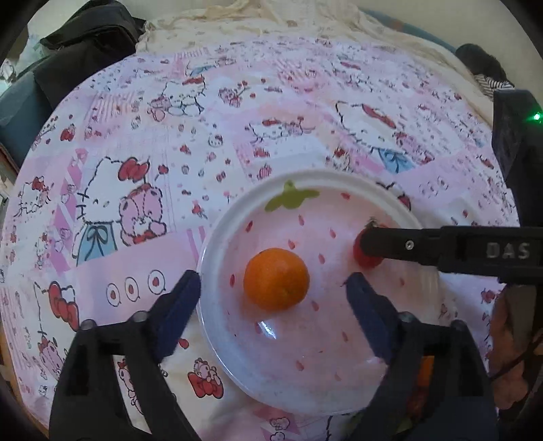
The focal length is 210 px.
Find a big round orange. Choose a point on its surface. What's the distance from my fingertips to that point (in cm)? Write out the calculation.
Where the fingertips would meet: pixel (272, 272), depth ≈ 13.1 cm
Big round orange: pixel (276, 279), depth ≈ 12.0 cm
Ahead = object depth − fingertip depth = 12.0 − 13.1 = -1.1 cm
Right of the fingertips ≈ 0.2 cm
Down from the fingertips ≈ 0.2 cm
Straight-line distance = √(ahead² + right² + down²) = √((-1.1)² + 0.2² + 0.2²) = 1.1 cm
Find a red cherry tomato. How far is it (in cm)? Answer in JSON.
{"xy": [366, 262], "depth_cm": 15.6}
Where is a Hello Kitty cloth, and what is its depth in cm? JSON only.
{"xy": [125, 181], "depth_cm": 17.2}
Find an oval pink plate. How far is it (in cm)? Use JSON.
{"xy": [306, 359], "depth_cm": 12.7}
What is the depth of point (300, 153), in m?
0.202
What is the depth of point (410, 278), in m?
0.155
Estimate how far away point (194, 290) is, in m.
0.103
